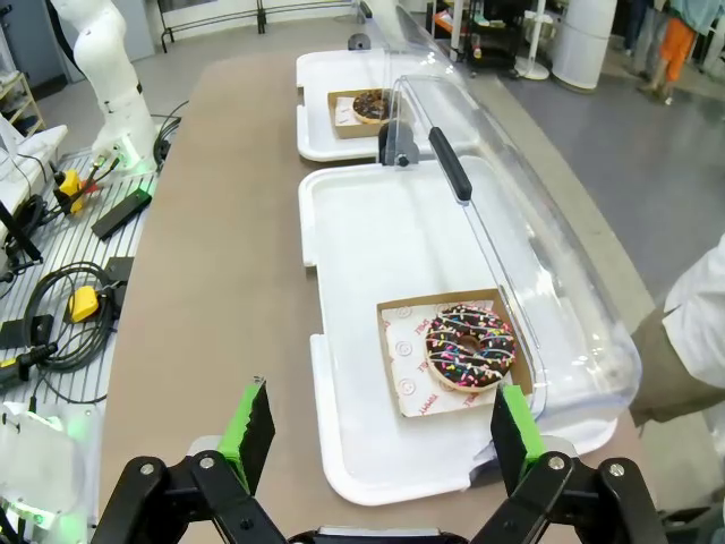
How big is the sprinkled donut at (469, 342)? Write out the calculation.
Physical size ≈ 9.2 cm
Opposite edges: (426, 339), (514, 359)
Size in the image = √((514 - 426)² + (359 - 339)²) = 90 px
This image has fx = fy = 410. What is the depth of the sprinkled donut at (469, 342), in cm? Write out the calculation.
Distance = focal length · physical size / size in the image = 410 · 9.2 / 90 = 41.9 cm
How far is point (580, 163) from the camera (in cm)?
211.6
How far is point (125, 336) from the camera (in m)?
0.454
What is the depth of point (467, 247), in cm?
52.0
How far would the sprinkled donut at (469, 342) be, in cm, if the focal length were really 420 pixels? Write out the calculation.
Distance = focal length · physical size / size in the image = 420 · 9.2 / 90 = 42.9 cm
